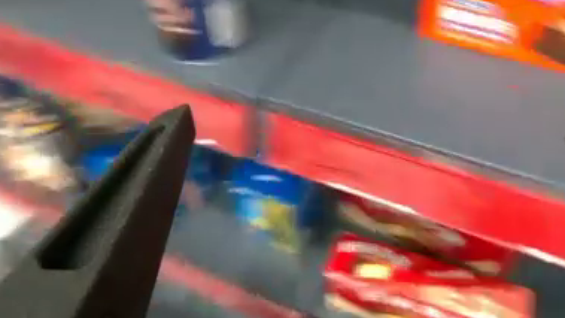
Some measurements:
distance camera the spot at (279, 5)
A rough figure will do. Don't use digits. four hundred twenty millimetres
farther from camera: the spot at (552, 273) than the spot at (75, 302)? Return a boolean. true
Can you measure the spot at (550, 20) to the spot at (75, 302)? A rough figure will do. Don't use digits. three hundred twenty-eight millimetres
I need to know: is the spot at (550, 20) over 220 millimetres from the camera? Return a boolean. true
